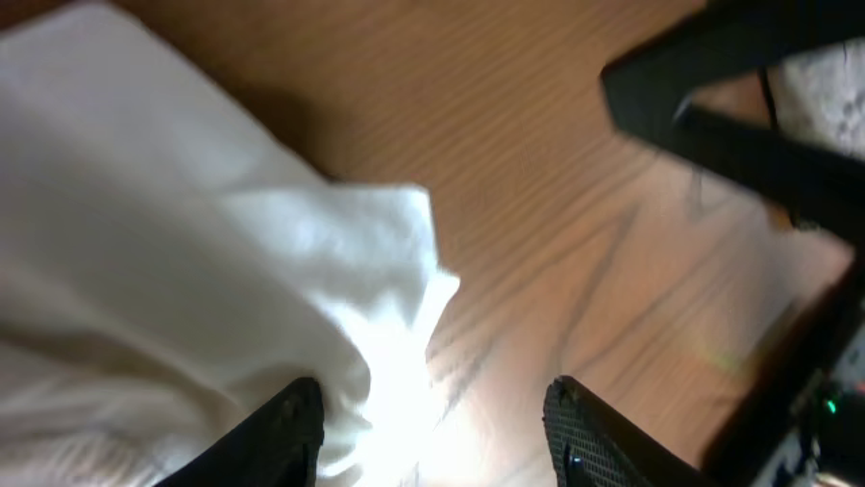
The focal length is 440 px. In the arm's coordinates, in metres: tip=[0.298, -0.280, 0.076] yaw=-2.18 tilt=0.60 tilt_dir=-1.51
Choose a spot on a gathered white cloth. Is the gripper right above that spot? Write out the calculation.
Gathered white cloth: at (214, 276)
Going straight down, the gripper lands at: (338, 321)
Offset right in the image ≈ -0.039 m
Offset up in the image ≈ 0.016 m
Image right, in the arm's axes = (cos(yaw), sin(yaw)) = (cos(-2.18), sin(-2.18)) = (-0.572, -0.820)
Image up, in the arm's axes = (-sin(yaw), cos(yaw)) = (0.820, -0.572)
Move = offset right · image right + offset up · image up = -0.039 · (-0.572, -0.820) + 0.016 · (0.820, -0.572) = (0.035, 0.023) m
Target = tip + move = (0.298, -0.280) + (0.035, 0.023) = (0.333, -0.257) m
Distance to move = √(0.035² + 0.023²) = 0.042 m
Lined up (within 0.02 m)? 0.042 ≥ 0.02, so no
